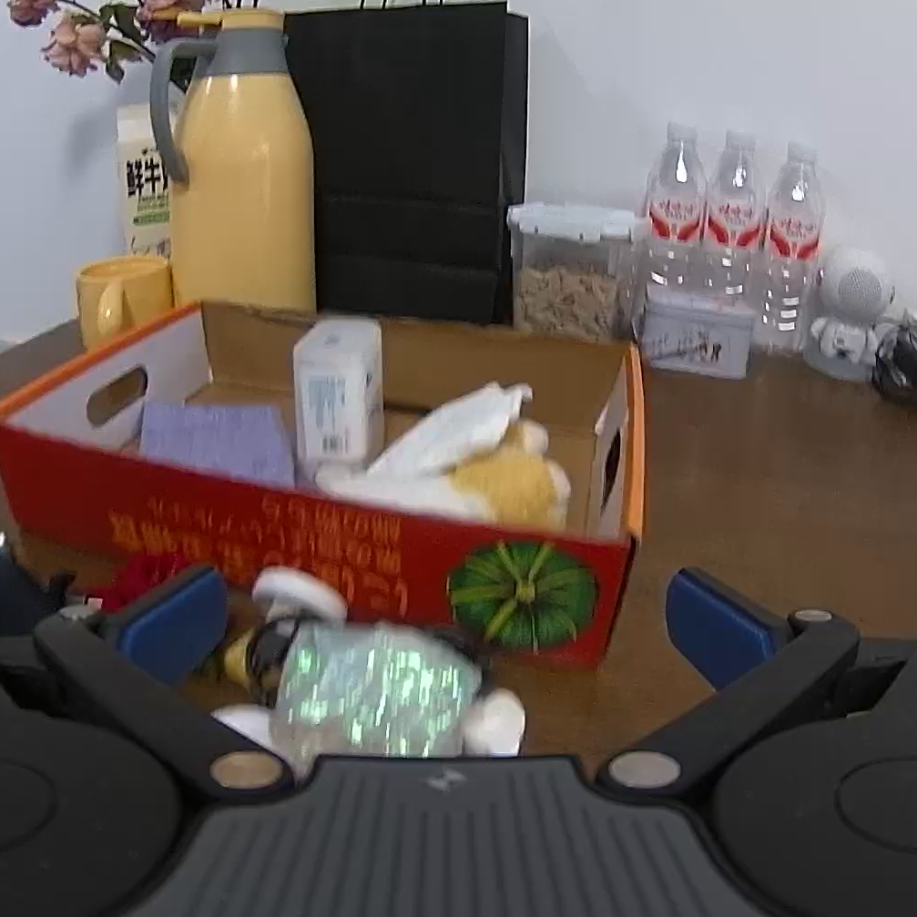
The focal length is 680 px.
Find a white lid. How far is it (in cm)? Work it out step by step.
Pixel: (561, 220)
Edge pixels: (509, 217), (635, 228)
Apparent size = √((635 - 509)² + (228 - 217)²) = 126 px
Physical size ≈ 11.7 cm
Depth = focal length × physical size / apparent size = 680 × 11.7 / 126 = 63.1 cm
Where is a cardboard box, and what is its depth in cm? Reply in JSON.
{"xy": [75, 479], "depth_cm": 29.7}
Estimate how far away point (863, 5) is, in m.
0.524
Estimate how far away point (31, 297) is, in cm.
102.0
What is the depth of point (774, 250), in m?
0.618
